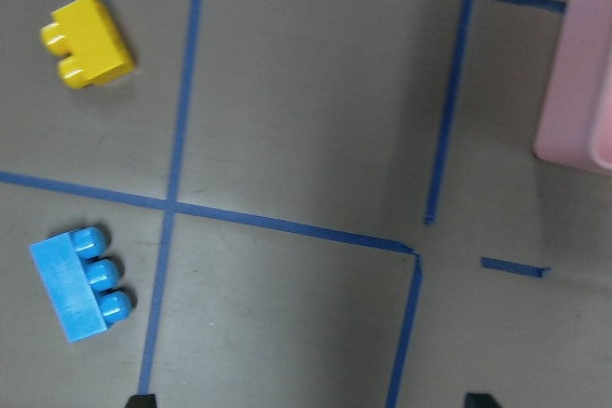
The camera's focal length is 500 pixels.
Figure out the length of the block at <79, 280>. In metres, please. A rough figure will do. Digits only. 0.09
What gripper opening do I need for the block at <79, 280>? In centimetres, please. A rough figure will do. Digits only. 6
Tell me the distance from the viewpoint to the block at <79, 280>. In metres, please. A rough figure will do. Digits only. 0.45
